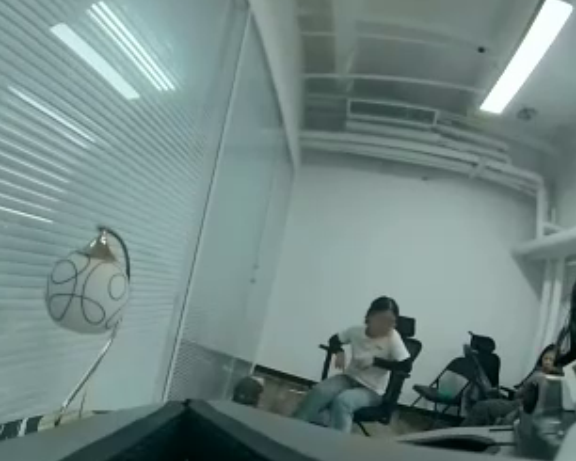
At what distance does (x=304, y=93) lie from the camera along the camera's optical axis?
120.77 inches

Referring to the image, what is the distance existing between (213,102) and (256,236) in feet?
3.457

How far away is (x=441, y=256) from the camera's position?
3198 mm

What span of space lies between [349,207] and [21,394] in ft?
10.513

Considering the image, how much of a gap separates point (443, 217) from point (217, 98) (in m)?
3.047

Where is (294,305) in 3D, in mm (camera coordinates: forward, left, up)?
(2982, -89, -781)

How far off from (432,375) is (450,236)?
1504 millimetres

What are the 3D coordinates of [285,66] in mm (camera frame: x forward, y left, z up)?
(2075, -37, 1235)

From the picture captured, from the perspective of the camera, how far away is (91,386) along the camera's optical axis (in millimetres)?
524

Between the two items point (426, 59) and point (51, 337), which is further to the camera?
point (426, 59)

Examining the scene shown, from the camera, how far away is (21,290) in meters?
0.336

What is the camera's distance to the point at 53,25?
329 millimetres

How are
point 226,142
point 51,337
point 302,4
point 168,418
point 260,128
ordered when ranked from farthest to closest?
1. point 302,4
2. point 260,128
3. point 226,142
4. point 51,337
5. point 168,418

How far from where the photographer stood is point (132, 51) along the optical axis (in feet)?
1.796

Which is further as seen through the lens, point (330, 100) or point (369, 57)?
point (330, 100)

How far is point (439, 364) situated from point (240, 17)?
3.496 m

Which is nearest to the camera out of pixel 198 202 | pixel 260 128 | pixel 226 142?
pixel 198 202

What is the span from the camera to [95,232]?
0.512m

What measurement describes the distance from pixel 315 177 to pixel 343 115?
0.751 m

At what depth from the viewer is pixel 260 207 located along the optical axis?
1.901m

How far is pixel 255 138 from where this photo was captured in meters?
1.600

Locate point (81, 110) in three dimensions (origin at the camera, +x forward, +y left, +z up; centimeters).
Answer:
(43.3, 37.8, 25.0)

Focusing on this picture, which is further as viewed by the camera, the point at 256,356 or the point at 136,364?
the point at 256,356
